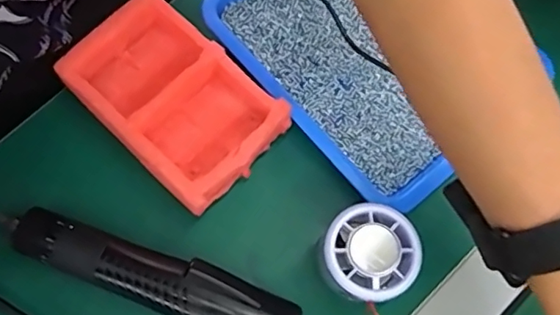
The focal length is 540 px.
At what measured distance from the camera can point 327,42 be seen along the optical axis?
1.391 feet

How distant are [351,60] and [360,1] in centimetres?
13.9

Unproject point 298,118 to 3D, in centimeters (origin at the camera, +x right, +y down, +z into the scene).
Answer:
(1.2, -2.8, 38.4)

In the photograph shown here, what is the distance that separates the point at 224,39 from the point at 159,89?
62 millimetres

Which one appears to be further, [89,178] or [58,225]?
[89,178]

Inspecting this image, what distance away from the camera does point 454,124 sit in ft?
0.90

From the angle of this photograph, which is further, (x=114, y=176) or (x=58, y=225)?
(x=114, y=176)

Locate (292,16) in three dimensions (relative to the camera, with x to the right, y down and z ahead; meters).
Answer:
(0.008, -0.111, 0.424)

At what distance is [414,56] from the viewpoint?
0.27 metres

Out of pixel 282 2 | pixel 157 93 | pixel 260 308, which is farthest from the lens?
pixel 282 2

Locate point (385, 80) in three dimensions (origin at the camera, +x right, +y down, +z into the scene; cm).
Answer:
(7.9, -5.9, 42.0)

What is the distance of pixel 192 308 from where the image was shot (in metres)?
0.34

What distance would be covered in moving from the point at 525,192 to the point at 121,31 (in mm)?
281

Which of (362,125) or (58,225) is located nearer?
(58,225)

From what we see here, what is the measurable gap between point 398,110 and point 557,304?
0.612 feet

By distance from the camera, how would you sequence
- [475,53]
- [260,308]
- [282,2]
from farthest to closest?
1. [282,2]
2. [260,308]
3. [475,53]

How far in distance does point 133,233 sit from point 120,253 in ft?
0.11

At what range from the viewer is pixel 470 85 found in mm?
260

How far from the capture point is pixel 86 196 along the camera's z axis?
0.38 m

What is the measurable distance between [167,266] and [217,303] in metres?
0.04

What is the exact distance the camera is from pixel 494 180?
0.877 feet

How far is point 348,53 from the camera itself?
0.42 m

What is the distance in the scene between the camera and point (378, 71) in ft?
1.38
